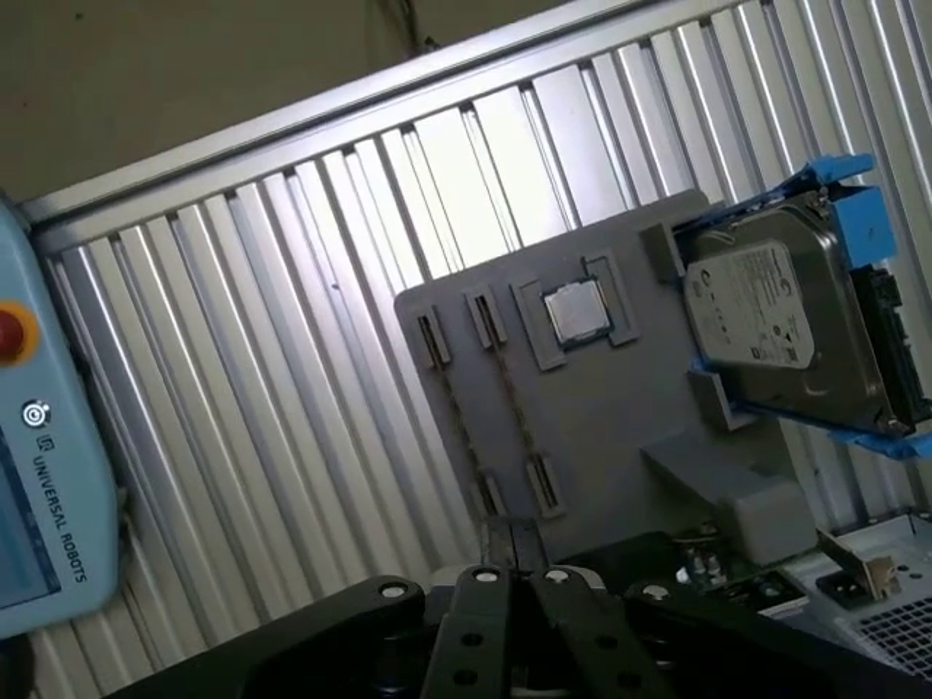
<question>From this photo, how wide is the small square processor? I need it in mm. Roughly is fine. Digits only.</question>
<answer>33</answer>
<question>Estimate depth: the holder. I need it in mm. Roughly is fine. Digits only.</question>
<answer>364</answer>
<question>How far is the pale blue teach pendant from me, looking through this camera? I need it in mm. Roughly is fine. Digits only.</question>
<answer>335</answer>
